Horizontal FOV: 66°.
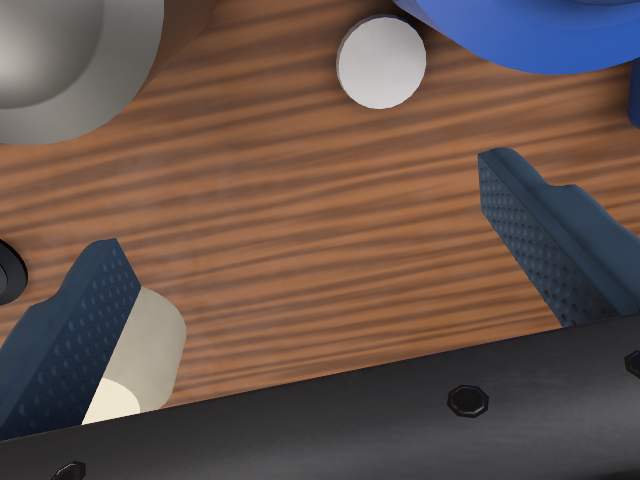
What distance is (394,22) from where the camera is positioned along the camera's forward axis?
16.19 inches

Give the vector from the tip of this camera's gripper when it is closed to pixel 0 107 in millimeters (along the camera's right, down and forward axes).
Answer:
(-144, -57, 79)

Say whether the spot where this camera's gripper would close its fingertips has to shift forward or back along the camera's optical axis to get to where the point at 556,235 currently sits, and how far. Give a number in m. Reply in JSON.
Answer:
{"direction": "back", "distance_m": 0.051}

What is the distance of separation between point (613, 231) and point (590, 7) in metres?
0.22

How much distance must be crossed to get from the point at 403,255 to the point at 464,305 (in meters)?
0.11

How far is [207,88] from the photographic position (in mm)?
459

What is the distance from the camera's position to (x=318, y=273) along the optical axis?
575 mm

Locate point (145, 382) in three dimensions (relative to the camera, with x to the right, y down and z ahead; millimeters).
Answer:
(-116, 94, 326)

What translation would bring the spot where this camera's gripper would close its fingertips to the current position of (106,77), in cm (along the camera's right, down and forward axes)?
(-9.4, -7.1, 8.0)

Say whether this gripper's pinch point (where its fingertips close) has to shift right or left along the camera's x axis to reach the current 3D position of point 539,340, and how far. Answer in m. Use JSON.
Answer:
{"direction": "right", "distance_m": 0.034}

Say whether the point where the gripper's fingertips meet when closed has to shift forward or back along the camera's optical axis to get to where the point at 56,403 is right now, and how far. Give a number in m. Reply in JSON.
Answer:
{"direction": "back", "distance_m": 0.044}

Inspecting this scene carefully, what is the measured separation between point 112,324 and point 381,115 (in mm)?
391

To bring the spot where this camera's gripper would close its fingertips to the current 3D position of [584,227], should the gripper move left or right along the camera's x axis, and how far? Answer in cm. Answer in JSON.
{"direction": "right", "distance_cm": 6.1}

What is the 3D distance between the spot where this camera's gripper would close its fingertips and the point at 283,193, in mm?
371

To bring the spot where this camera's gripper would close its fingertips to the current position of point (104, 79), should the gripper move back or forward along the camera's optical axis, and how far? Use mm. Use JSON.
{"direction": "forward", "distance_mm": 80}

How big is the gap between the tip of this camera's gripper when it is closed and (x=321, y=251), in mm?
407

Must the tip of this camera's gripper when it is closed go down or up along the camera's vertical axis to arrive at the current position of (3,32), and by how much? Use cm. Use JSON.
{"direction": "up", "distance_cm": 7.9}

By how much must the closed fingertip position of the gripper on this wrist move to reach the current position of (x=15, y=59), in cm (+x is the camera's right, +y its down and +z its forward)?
(-12.1, -7.1, 5.4)

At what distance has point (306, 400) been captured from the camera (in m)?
0.06

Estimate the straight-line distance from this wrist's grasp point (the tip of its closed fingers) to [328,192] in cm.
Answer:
37.2
